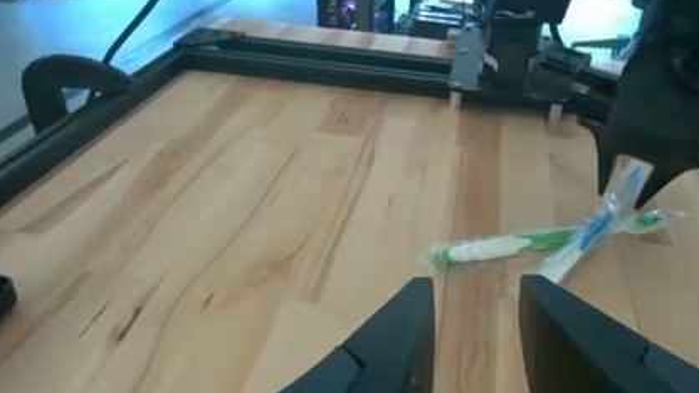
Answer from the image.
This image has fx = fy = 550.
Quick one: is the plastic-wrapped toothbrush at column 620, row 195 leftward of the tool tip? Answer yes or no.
no
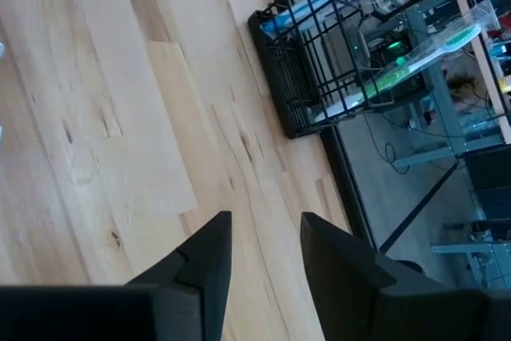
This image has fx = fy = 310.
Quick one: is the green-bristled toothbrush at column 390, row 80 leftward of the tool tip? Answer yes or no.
no
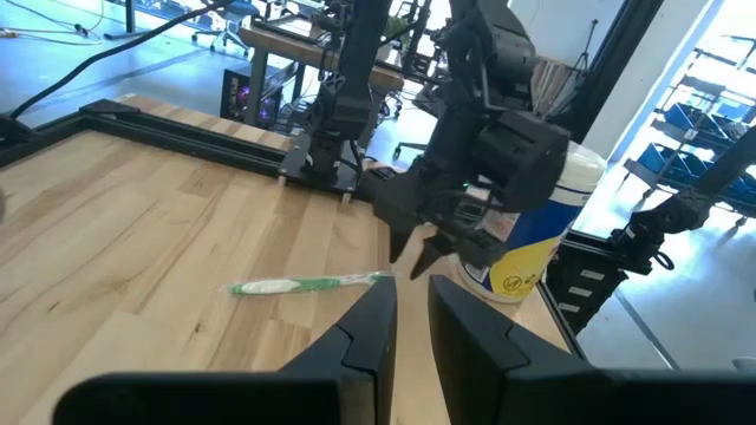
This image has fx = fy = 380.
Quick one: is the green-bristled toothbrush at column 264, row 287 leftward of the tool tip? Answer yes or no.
yes
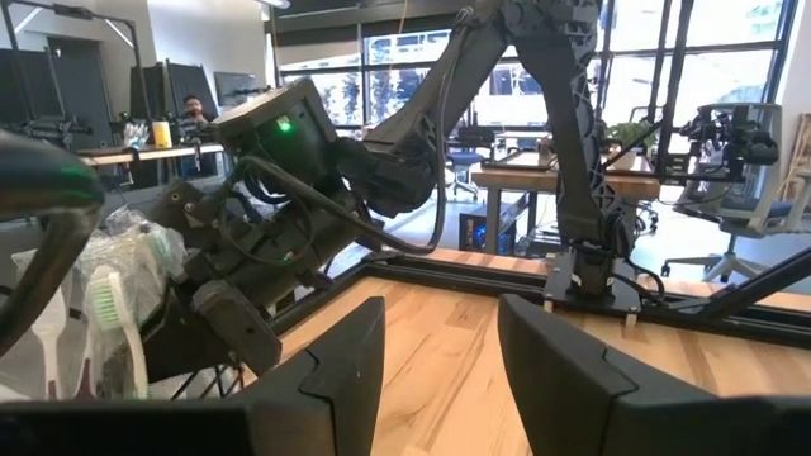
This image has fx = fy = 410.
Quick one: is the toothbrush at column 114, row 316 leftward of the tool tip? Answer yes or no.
yes
